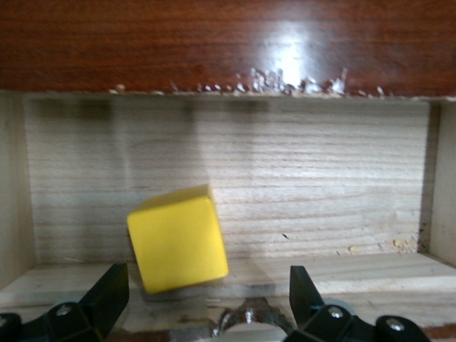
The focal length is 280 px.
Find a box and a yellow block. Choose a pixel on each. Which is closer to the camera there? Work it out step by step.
Box: pixel (336, 187), depth ≈ 21.1 cm
Yellow block: pixel (173, 228), depth ≈ 15.9 cm
Comparison: 15.9 < 21.1
Closer to the camera: yellow block
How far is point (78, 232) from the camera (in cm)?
19.8
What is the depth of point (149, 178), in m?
0.199
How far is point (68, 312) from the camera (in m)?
0.105
